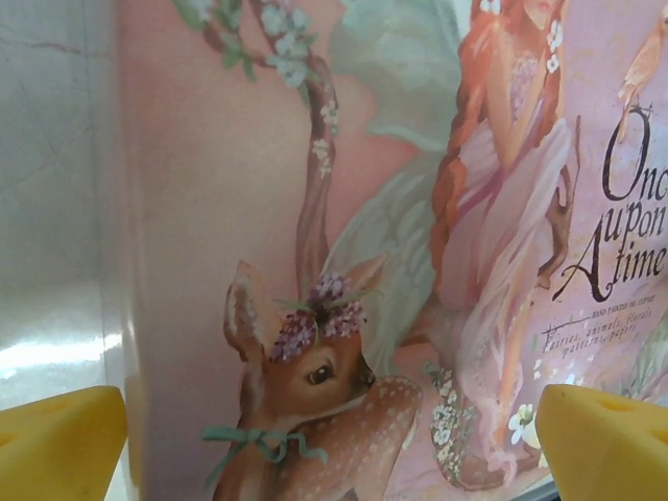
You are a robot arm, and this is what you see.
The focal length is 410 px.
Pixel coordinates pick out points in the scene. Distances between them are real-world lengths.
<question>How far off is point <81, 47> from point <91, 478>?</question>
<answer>10.7 centimeters</answer>
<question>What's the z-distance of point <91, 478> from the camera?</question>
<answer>8.1 centimeters</answer>
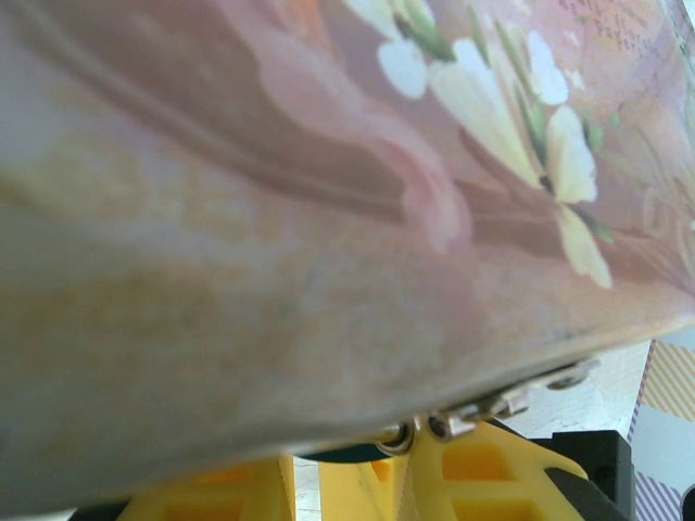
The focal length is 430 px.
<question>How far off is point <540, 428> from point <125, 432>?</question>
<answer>40.3 centimeters</answer>
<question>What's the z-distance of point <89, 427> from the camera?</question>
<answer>3.9 centimeters</answer>
